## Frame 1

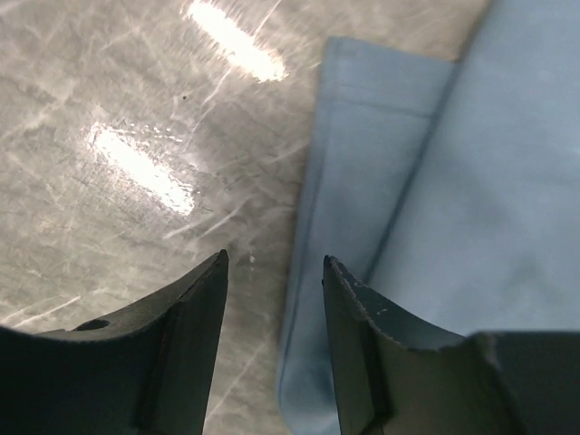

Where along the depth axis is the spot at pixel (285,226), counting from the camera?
The camera is 15.7 centimeters from the spot at pixel (285,226).
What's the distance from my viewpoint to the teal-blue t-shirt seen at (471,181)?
The teal-blue t-shirt seen at (471,181) sits about 15.8 centimeters away.
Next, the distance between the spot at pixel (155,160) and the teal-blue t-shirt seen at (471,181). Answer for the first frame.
They're about 13.7 centimeters apart.
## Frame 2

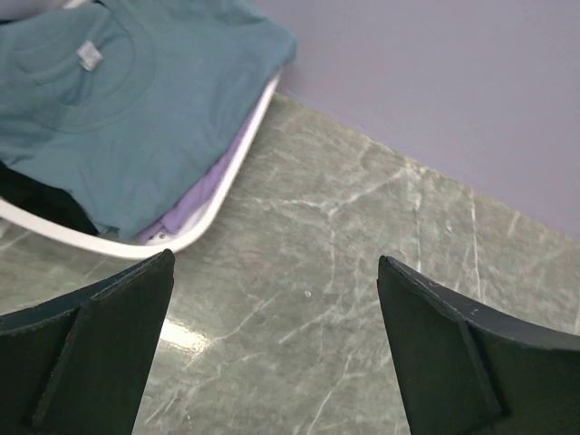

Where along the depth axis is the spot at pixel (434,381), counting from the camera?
It's 9.2 centimeters away.
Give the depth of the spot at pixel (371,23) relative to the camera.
Estimated at 41.8 centimeters.
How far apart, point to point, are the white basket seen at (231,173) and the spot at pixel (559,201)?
They're about 51.3 centimeters apart.
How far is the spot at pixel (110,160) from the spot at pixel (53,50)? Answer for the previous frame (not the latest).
My estimate is 4.3 centimeters.
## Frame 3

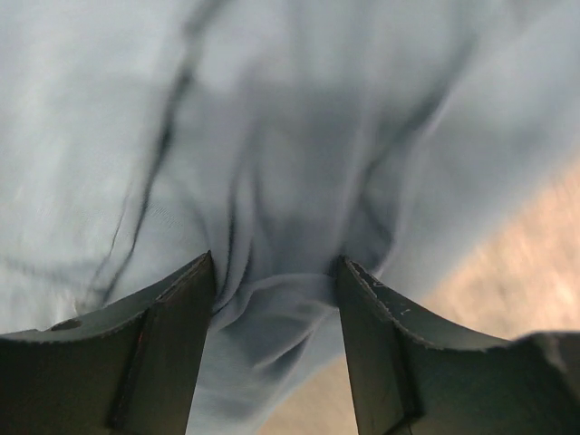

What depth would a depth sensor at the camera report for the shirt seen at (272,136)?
Its depth is about 13.9 centimeters.
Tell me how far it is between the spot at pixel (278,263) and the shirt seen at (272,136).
Best guess: 5.4 centimeters.
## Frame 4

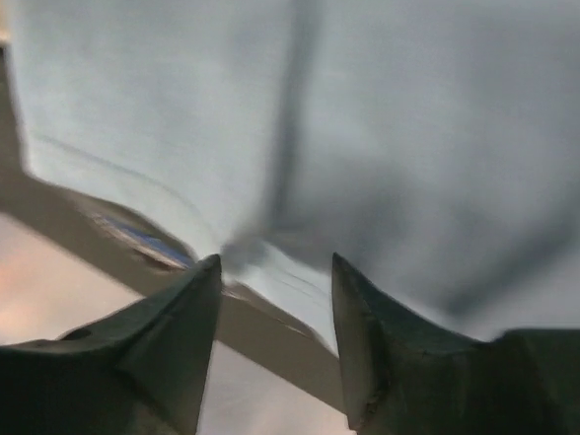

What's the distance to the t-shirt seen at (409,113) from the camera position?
Depth: 11.4 centimeters.
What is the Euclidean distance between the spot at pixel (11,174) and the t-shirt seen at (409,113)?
It comes to 22.2 centimeters.
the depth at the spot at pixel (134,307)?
Somewhere near 9.6 centimeters.
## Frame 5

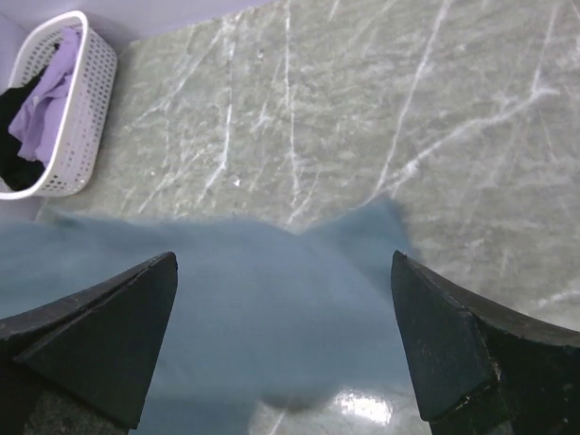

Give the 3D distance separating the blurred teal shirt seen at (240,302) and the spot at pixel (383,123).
Best guess: 27.4 centimeters.
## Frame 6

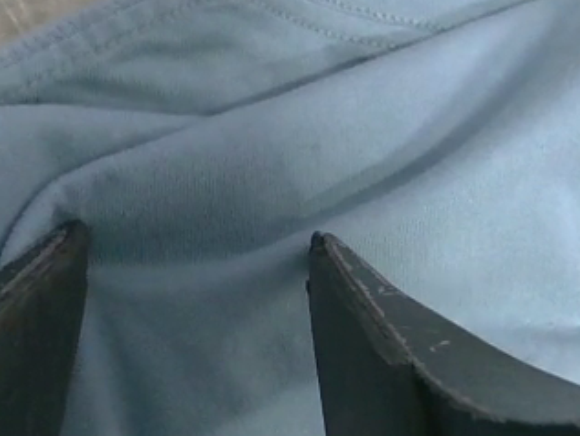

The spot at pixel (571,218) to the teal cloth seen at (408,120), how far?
Straight line: 5.6 centimeters.
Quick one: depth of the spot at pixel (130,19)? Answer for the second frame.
Somewhere near 42.5 centimeters.
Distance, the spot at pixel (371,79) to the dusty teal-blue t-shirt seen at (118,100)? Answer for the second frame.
It's about 31.9 centimeters.
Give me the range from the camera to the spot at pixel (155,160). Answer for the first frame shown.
About 14.4 centimeters.
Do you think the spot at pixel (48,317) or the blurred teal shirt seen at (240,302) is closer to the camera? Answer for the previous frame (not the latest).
Should be the spot at pixel (48,317).
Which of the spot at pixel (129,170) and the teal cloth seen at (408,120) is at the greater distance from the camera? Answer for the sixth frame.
Looks like the teal cloth seen at (408,120).
